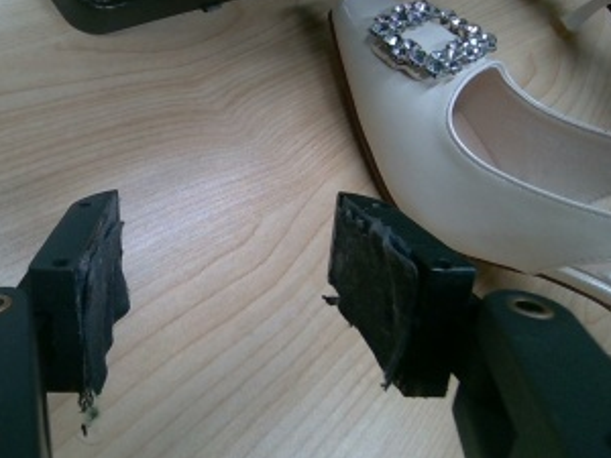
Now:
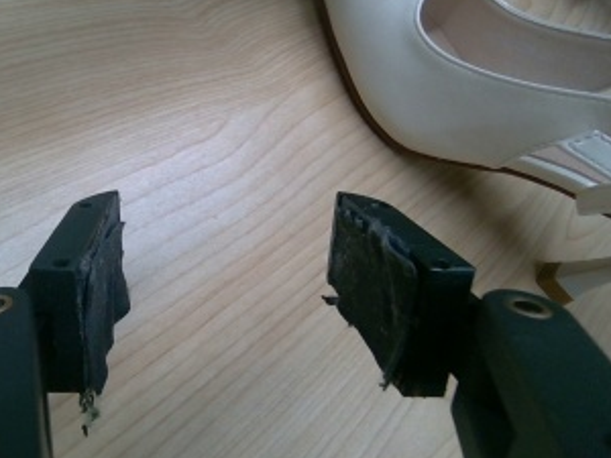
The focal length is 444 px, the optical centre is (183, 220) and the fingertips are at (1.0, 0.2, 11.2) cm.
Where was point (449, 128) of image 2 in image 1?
[482, 231]
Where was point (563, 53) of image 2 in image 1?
[588, 152]
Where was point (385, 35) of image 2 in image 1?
[417, 136]
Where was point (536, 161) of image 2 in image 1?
[578, 274]
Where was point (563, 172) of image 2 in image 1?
[603, 286]
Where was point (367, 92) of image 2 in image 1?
[396, 188]
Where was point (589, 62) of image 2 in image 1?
[608, 160]
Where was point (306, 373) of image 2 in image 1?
out of view
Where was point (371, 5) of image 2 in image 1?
[401, 102]
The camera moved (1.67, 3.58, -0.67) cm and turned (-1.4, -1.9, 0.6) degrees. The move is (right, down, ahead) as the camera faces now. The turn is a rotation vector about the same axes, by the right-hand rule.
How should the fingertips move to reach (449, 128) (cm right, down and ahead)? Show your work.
In image 1: (482, 231)
Lens distortion: small
With the camera's turn undone = (482, 231) rotated by (1.4, 1.9, -0.6) degrees = (504, 217)
Parallax in y = 217 - 128 = 89 px
Pixels from centre = 217 - 220 = -3 px
Depth = (focal length * move down - pixels from centre * move ahead) / parallax = (444 * 3.58 - (-3) * (-0.67)) / 89 = (1589.52 - 2.01) / 89 = 1587.51 / 89 = 17.8 cm
Right of the camera = (x - centre x) * depth / focal length = (449 - 183) * 17.8 / 444 = 10.7 cm
Down from the camera = (y - centre y) * depth / focal length = (128 - 220) * 17.8 / 444 = -3.7 cm
Offset = (right, down, depth) - fingertips = (10.7, -3.7, 17.8) - (1.0, 0.2, 11.2) = (9.7, -3.9, 6.6) cm
Between the fingers? no
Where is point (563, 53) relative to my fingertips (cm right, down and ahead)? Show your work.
In image 1: (588, 152)
Lens distortion: small
With the camera's turn undone = (588, 152) rotated by (1.4, 1.9, -0.6) degrees = (617, 134)
Parallax in y = 134 - 53 = 81 px
Pixels from centre = 134 - 220 = -86 px
Depth = (focal length * move down - pixels from centre * move ahead) / parallax = (444 * 3.58 - (-86) * (-0.67)) / 81 = (1589.52 - 57.62) / 81 = 1531.9 / 81 = 18.9 cm
Right of the camera: about 16.3 cm
Down from the camera: about -7.2 cm
Offset = (right, down, depth) - fingertips = (16.3, -7.2, 18.9) - (1.0, 0.2, 11.2) = (15.3, -7.4, 7.7) cm
Between the fingers? no
